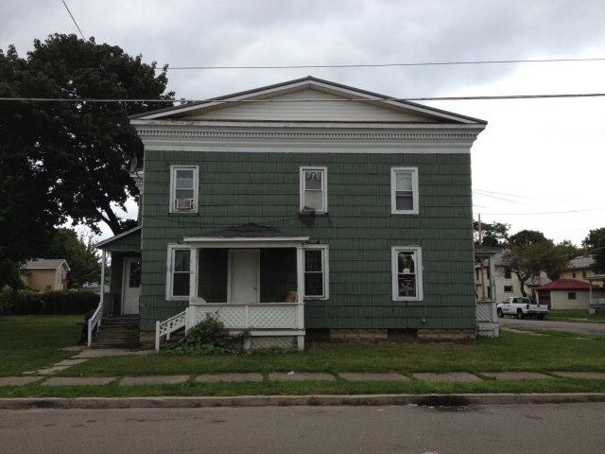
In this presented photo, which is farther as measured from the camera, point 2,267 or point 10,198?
point 2,267

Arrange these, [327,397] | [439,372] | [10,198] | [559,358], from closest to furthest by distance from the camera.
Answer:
[327,397] → [439,372] → [559,358] → [10,198]

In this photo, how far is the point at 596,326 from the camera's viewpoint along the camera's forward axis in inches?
1220

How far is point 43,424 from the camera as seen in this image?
770 cm

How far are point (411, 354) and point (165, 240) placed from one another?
25.4ft

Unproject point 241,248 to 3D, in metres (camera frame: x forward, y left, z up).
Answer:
(16.28, 1.72, -0.60)

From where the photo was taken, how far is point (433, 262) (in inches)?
688

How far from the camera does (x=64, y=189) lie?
26250 mm

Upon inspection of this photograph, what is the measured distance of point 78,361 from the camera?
13.4 m

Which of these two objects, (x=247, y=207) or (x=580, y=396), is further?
(x=247, y=207)

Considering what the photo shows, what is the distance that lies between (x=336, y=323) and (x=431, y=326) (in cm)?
289

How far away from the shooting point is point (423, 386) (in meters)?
9.69

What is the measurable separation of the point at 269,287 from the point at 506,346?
7.10 metres

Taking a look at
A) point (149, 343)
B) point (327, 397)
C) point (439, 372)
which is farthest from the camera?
point (149, 343)

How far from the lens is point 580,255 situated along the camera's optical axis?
74.8 meters

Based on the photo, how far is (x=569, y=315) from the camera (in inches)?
1850

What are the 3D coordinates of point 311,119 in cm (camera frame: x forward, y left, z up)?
(1794, -28, 334)

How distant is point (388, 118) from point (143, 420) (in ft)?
42.1

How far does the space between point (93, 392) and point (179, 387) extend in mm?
1373

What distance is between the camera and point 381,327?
1719 centimetres

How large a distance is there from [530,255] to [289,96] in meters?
46.8

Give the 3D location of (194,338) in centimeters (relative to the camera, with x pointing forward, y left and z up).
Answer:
(1479, 278, -285)

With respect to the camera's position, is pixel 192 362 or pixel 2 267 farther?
pixel 2 267
